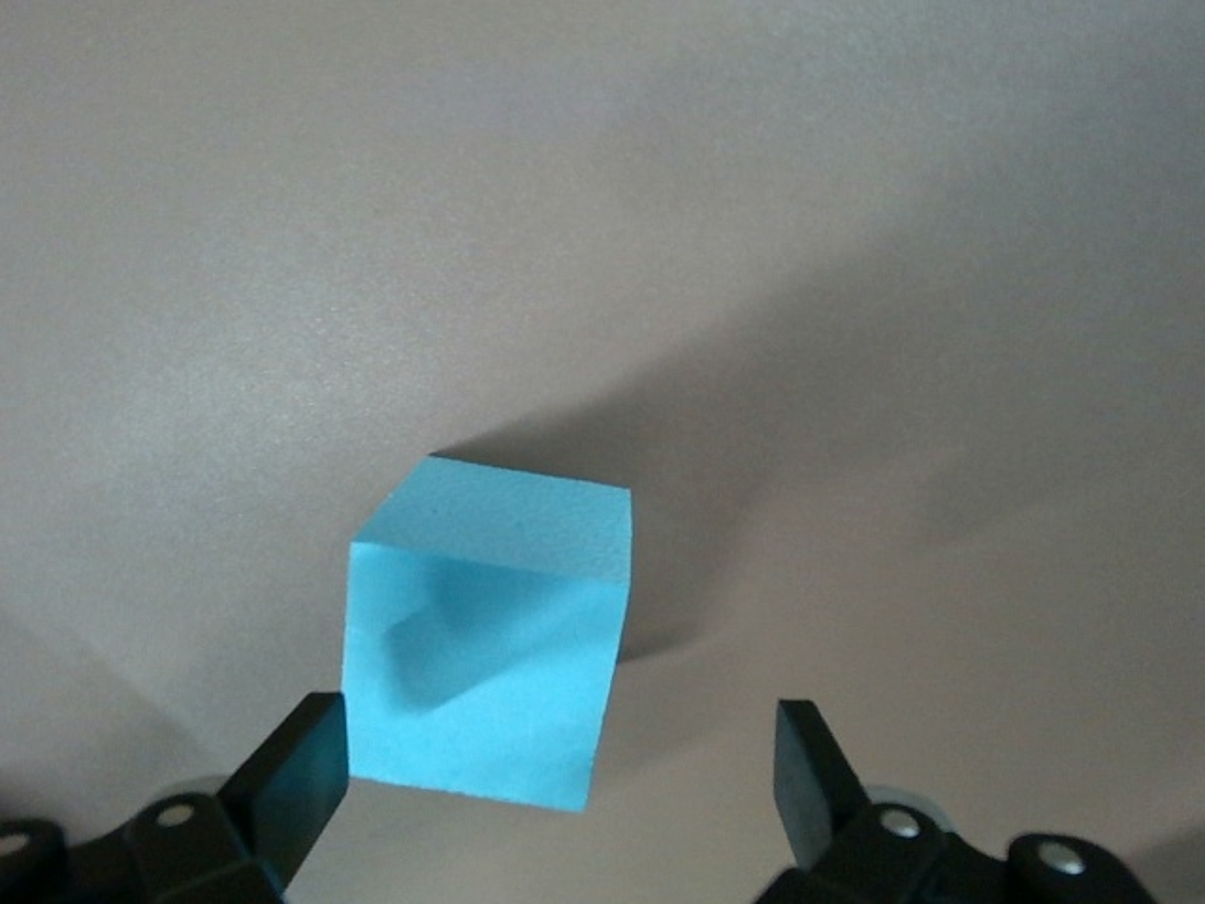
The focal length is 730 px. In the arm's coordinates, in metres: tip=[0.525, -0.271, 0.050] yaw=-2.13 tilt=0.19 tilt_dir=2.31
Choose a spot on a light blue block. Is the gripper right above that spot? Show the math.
Light blue block: pixel (486, 641)
Where the gripper would land: (562, 736)
Error right in the picture ≈ -0.015 m
Error up in the picture ≈ 0.026 m
Picture right, in the arm's axes = (cos(yaw), sin(yaw)) = (cos(-2.13), sin(-2.13)) = (-0.531, -0.848)
Picture up, in the arm's axes = (-sin(yaw), cos(yaw)) = (0.848, -0.531)
Move = error right × picture right + error up × picture up = -0.015 × (-0.531, -0.848) + 0.026 × (0.848, -0.531) = (0.030, -0.001) m
Target = tip + move = (0.525, -0.271) + (0.030, -0.001) = (0.555, -0.272) m
Distance to move = √(0.030² + (-0.001)²) = 0.030 m
Lined up (within 0.02 m)? 0.030 ≥ 0.02, so no
